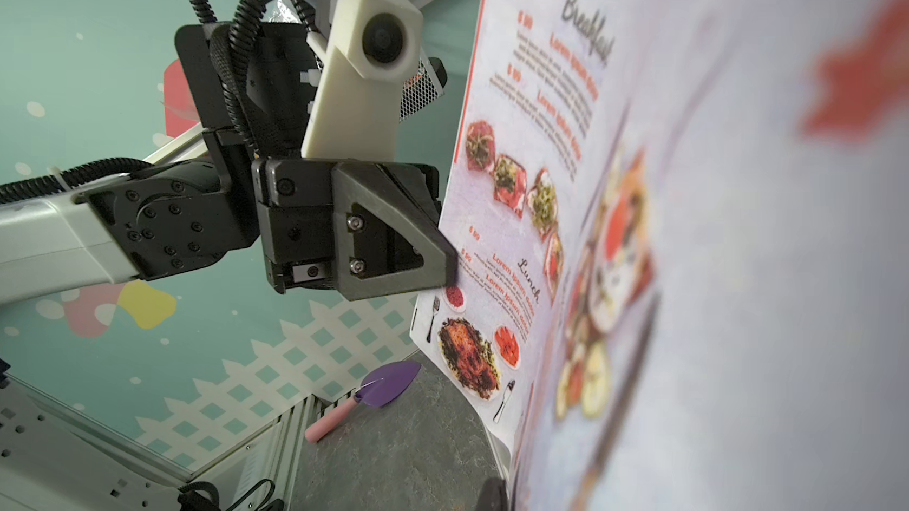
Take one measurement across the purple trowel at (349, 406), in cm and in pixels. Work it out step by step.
True size ≈ 21.7 cm
Edges: (305, 436), (417, 362)
Size in pixels = √((417 − 305)² + (436 − 362)²) = 134 px
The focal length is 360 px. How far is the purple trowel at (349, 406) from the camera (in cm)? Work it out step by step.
Distance from the camera = focal length × true size / size in pixels = 360 × 21.7 / 134 = 58.3 cm
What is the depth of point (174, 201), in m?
0.235
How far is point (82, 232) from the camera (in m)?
0.229
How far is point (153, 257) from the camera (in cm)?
24.2
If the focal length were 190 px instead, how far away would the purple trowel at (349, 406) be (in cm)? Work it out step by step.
Distance from the camera = focal length × true size / size in pixels = 190 × 21.7 / 134 = 30.8 cm
